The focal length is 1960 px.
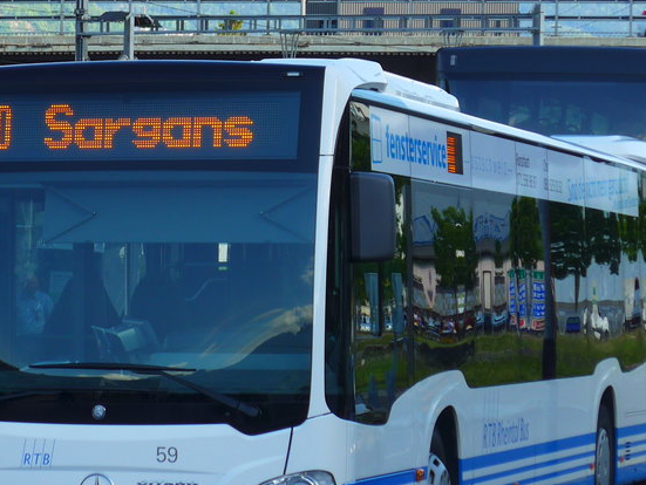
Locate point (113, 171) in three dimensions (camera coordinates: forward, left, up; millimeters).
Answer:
(10182, 1094, 369)

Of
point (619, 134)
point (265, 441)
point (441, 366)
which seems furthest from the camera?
point (619, 134)

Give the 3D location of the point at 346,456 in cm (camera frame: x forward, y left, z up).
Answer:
(1006, -12, -109)

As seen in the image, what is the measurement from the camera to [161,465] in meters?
9.82

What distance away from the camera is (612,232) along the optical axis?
54.1ft

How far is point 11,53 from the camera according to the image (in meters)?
51.6

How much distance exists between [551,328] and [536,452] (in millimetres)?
1052

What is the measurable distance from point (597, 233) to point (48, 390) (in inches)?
278

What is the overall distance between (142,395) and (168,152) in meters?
1.29

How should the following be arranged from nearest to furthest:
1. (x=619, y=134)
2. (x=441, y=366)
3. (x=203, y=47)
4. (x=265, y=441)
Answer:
(x=265, y=441), (x=441, y=366), (x=619, y=134), (x=203, y=47)

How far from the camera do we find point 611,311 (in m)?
16.2

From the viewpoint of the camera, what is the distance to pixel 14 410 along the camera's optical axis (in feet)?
32.7

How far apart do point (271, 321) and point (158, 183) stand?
93 cm

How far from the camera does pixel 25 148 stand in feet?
33.8

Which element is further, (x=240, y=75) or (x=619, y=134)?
(x=619, y=134)

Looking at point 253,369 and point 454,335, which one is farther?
point 454,335

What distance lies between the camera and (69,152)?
10270mm

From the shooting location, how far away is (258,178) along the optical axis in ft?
33.3

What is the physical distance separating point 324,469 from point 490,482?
302 centimetres

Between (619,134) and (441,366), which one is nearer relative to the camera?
(441,366)

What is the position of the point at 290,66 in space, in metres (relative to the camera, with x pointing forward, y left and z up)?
(10.31, 0.17, 0.93)

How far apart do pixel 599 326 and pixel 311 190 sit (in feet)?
20.2

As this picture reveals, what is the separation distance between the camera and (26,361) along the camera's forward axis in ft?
32.9
